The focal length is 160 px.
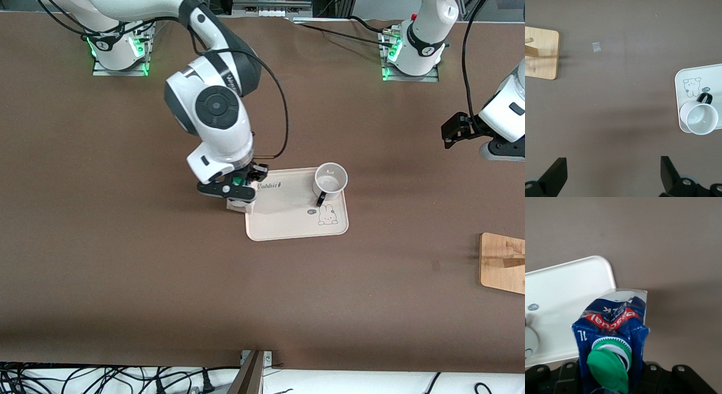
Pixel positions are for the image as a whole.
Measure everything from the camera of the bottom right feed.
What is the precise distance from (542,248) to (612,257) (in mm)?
157

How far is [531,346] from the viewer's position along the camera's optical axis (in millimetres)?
358

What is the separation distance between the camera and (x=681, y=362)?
389 mm

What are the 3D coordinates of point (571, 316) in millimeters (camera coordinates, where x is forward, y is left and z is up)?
(374, 124, -49)

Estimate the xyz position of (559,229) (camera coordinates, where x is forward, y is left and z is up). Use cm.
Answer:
(34.1, 13.8, 14.2)

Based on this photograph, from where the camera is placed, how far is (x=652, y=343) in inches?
15.05

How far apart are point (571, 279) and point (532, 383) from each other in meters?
0.283

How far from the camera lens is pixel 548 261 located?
354 mm

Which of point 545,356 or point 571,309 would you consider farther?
point 545,356

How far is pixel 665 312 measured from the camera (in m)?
0.367

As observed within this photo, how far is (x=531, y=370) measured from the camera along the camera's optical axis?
4.27 inches

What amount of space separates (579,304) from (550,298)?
0.226 feet

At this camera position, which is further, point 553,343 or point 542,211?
point 553,343

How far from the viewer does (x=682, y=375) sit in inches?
4.01

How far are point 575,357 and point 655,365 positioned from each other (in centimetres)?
33.1

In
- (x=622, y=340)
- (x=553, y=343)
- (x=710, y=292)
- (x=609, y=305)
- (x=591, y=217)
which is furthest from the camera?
(x=553, y=343)

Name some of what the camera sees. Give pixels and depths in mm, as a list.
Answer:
- carton (613, 328): 111 mm
- green cap (609, 368): 98 mm

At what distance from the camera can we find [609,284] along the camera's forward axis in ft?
1.166
